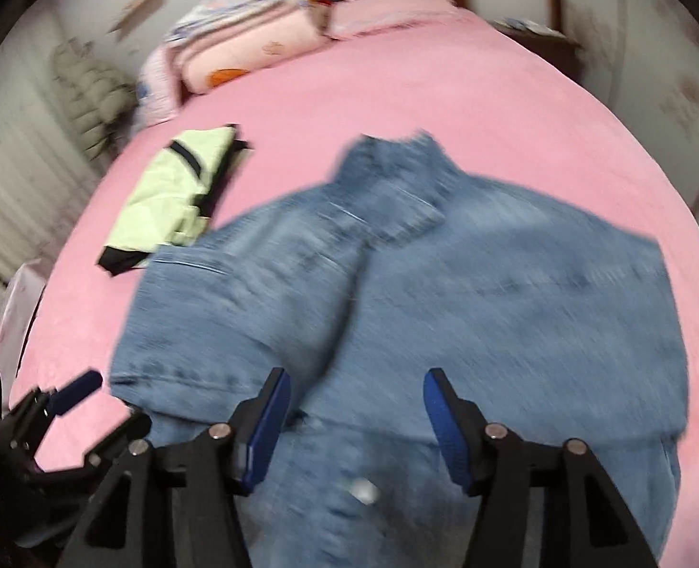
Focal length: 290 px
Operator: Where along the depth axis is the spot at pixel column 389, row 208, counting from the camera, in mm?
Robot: 332
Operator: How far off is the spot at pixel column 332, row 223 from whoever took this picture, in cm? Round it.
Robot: 35
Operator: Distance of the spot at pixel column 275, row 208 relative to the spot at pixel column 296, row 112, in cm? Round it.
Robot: 34
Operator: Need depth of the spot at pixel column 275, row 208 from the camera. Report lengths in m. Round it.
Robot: 0.39
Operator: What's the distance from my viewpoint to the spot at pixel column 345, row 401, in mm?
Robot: 233
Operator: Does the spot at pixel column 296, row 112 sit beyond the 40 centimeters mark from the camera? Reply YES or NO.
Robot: YES
